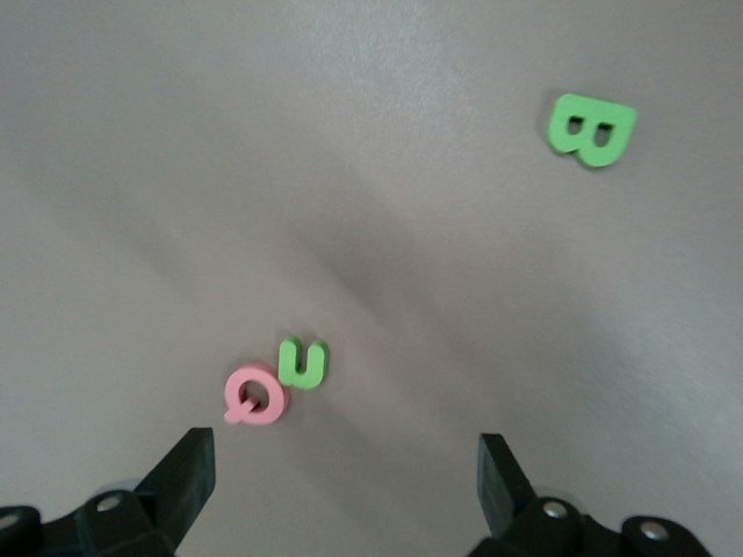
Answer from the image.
> Can you tell how far the small green b-like letter at column 582, row 116 is from the camera?
Along the camera's viewing axis, the small green b-like letter at column 582, row 116 is 7.3 inches out.
> How wide does the small green b-like letter at column 582, row 116 measure?
For the small green b-like letter at column 582, row 116, the width is 1.3 inches.
